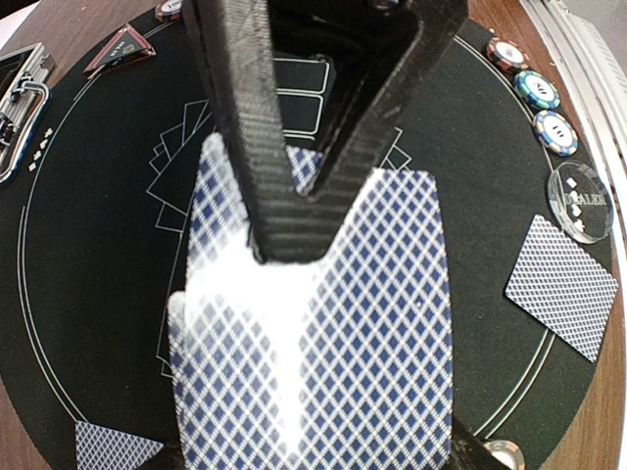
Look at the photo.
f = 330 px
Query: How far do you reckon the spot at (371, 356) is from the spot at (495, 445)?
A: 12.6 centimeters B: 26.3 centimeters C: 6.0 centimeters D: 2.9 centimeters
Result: A
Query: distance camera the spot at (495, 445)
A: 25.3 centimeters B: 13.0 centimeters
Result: B
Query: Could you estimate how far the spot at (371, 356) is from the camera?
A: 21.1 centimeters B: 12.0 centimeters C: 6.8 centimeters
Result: C
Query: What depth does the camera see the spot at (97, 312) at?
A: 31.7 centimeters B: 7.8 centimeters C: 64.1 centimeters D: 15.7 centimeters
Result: D
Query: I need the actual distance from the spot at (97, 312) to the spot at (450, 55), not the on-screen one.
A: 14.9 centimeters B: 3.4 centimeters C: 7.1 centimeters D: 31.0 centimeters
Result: D
